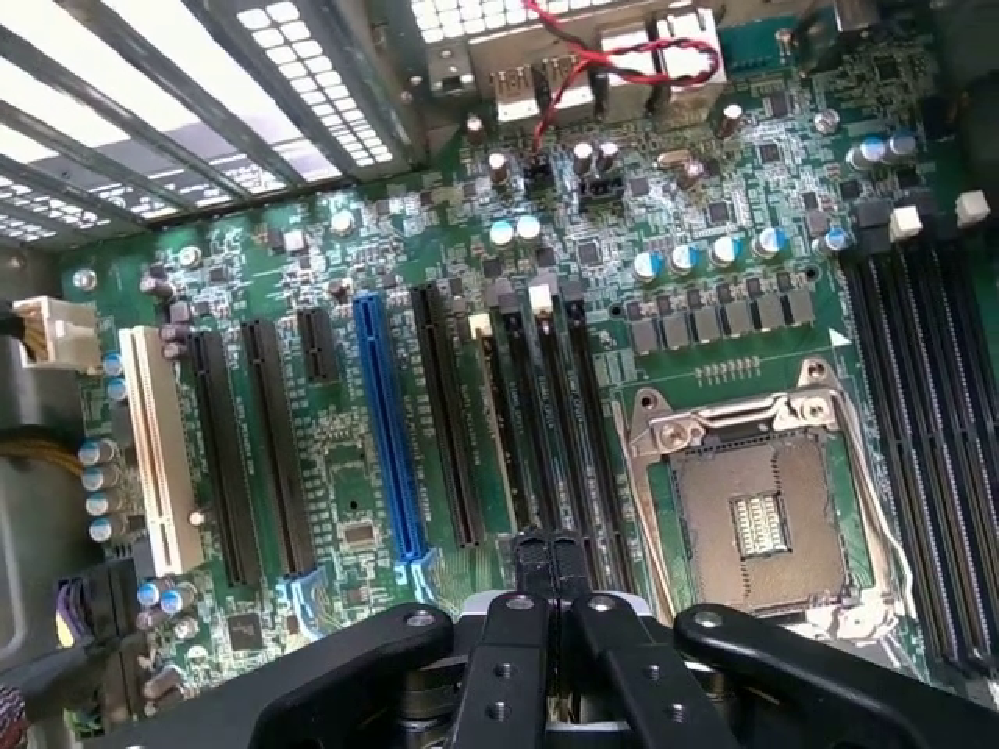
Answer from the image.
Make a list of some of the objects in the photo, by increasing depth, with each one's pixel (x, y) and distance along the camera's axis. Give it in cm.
- cylindrical capacitor: [870, 152]; 19.7 cm
- cylindrical capacitor: [770, 242]; 19.9 cm
- cylindrical capacitor: [728, 120]; 19.9 cm
- cylindrical capacitor: [723, 252]; 20.0 cm
- cylindrical capacitor: [682, 258]; 20.1 cm
- cylindrical capacitor: [583, 152]; 20.1 cm
- cylindrical capacitor: [648, 266]; 20.1 cm
- black PCIe slot: [622, 578]; 20.3 cm
- black PCIe slot: [575, 465]; 20.5 cm
- black PCIe slot: [539, 451]; 20.7 cm
- black PCIe slot: [434, 340]; 20.7 cm
- white PCI slot: [163, 464]; 20.7 cm
- black PCIe slot: [280, 468]; 20.8 cm
- blue PCIe slot: [381, 386]; 20.9 cm
- black RAM slot: [317, 339]; 20.9 cm
- black PCIe slot: [233, 512]; 21.0 cm
- cylindrical capacitor: [181, 596]; 21.4 cm
- cylindrical capacitor: [169, 678]; 21.5 cm
- cylindrical capacitor: [100, 451]; 21.7 cm
- cylindrical capacitor: [105, 476]; 21.7 cm

